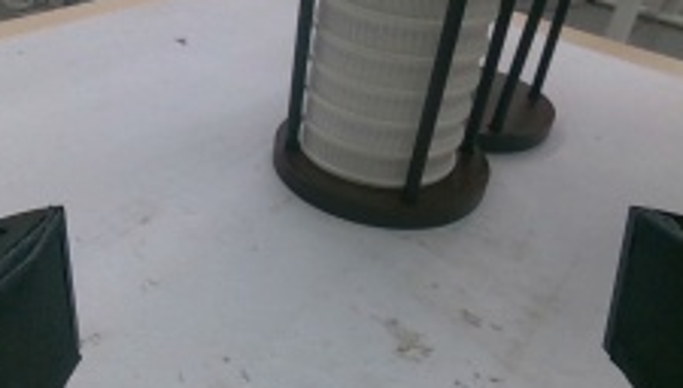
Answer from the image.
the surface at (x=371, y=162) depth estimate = 12 inches.
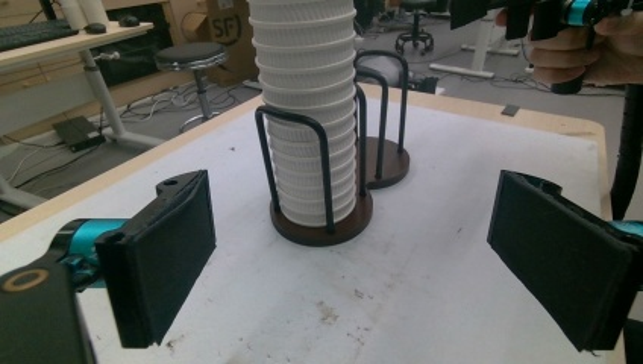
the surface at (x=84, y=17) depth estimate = 54 inches.
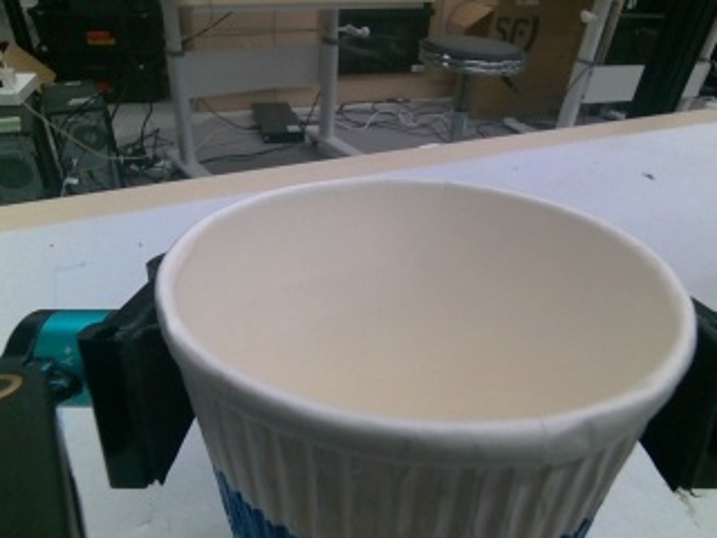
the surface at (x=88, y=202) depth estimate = 11 inches.
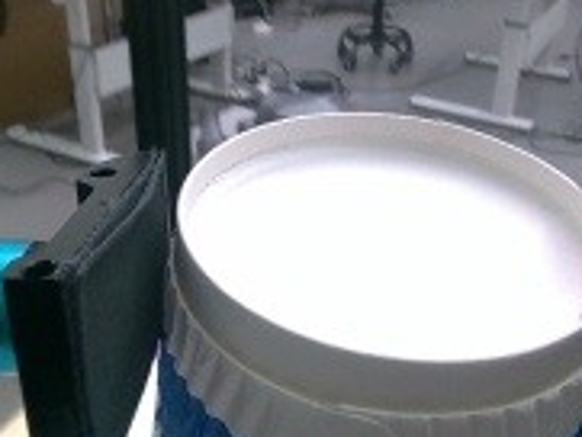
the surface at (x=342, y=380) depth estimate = 3 inches.
